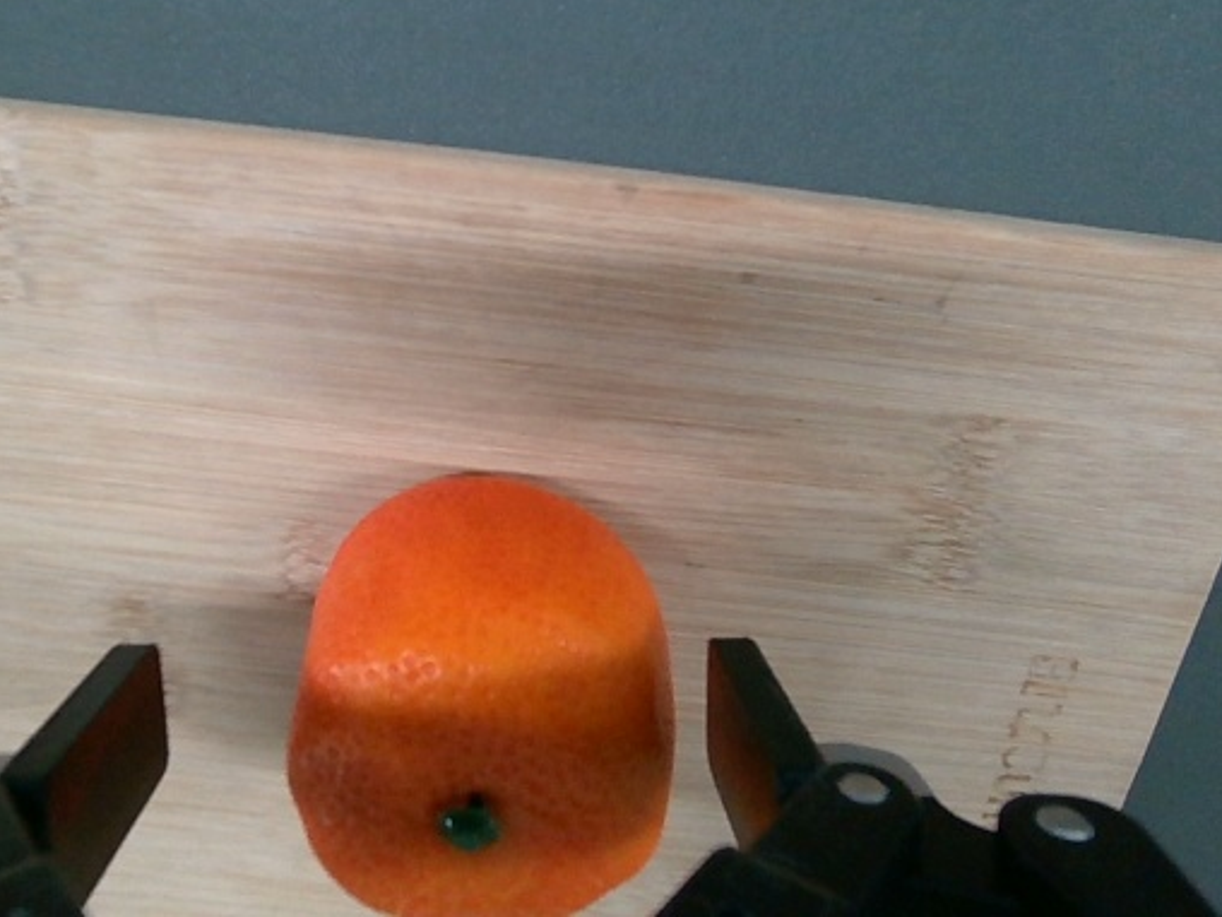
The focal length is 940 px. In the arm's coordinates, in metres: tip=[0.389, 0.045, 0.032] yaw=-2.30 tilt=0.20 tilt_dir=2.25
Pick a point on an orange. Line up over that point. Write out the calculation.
Orange: pixel (482, 737)
Going straight down, the gripper lands at: (439, 702)
Gap right in the picture: about 0.009 m
Gap up in the picture: about 0.016 m (measured parallel to the ground, though from here the point appears below the landing spot)
Picture right, in the arm's axes = (cos(yaw), sin(yaw)) = (cos(-2.30), sin(-2.30)) = (-0.666, -0.746)
Picture up, in the arm's axes = (-sin(yaw), cos(yaw)) = (0.746, -0.666)
Move = gap right * picture right + gap up * picture up = 0.009 * (-0.666, -0.746) + 0.016 * (0.746, -0.666) = (0.006, -0.017) m
New position = tip + move = (0.389, 0.045) + (0.006, -0.017) = (0.395, 0.028) m
Distance to move = sqrt(0.006^2 + (-0.017)^2) = 0.018 m
Lined up before moving (within 0.02 m)? 0.018 < 0.02, so yes
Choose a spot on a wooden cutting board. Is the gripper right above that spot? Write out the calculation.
Wooden cutting board: pixel (75, 376)
Going straight down, the gripper lands at: (439, 702)
Gap right in the picture: about -0.069 m
Gap up in the picture: about 0.053 m
Picture right, in the arm's axes = (cos(yaw), sin(yaw)) = (cos(-2.30), sin(-2.30)) = (-0.666, -0.746)
Picture up, in the arm's axes = (-sin(yaw), cos(yaw)) = (0.746, -0.666)
Move = gap right * picture right + gap up * picture up = -0.069 * (-0.666, -0.746) + 0.053 * (0.746, -0.666) = (0.085, 0.016) m
New position = tip + move = (0.389, 0.045) + (0.085, 0.016) = (0.474, 0.061) m
Distance to move = sqrt(0.085^2 + 0.016^2) = 0.086 m
Lined up (within 0.02 m)? 0.086 >= 0.02, so no
